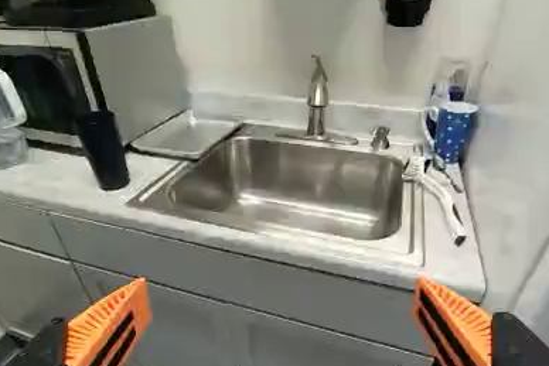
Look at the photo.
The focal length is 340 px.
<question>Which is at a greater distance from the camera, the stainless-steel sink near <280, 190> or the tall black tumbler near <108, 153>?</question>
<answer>The stainless-steel sink, it's more distant.</answer>
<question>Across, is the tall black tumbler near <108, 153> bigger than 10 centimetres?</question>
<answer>No</answer>
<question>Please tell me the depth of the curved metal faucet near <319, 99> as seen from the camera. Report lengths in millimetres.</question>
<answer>It's roughly 976 millimetres from the lens.</answer>
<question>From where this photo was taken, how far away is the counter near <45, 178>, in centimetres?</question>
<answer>Approximately 87.1 centimetres.</answer>
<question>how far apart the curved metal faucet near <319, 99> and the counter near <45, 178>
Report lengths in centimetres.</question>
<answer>It's about 76.5 centimetres.</answer>
